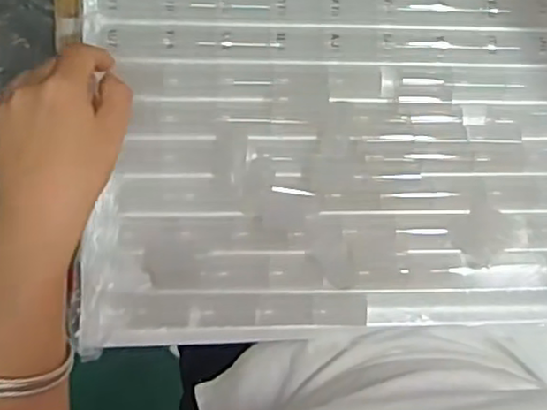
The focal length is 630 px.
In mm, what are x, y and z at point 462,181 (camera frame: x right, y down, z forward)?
(136, -16, 444)

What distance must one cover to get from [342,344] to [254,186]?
0.418ft

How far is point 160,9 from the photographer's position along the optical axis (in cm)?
44.1

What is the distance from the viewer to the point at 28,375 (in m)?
0.390

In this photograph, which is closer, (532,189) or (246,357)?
(532,189)

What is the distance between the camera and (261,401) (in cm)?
46.7

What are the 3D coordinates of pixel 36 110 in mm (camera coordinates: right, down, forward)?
(-130, -55, 380)

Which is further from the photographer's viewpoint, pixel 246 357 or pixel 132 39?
pixel 246 357

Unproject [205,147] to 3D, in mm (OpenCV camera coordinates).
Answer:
(-45, -41, 452)

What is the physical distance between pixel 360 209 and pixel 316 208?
1.19 inches

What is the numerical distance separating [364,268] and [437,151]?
0.097 metres

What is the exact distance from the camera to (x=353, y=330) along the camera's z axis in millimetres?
469

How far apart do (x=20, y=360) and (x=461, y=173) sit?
291mm

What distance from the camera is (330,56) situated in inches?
17.15

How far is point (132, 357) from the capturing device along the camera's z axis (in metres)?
1.220

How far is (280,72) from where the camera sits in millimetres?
442

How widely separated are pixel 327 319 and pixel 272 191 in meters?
0.098

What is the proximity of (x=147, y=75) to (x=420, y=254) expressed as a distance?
22.7 cm

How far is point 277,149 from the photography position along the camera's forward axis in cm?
44.7

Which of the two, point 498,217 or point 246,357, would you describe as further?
point 246,357

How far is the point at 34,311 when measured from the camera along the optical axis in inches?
15.06
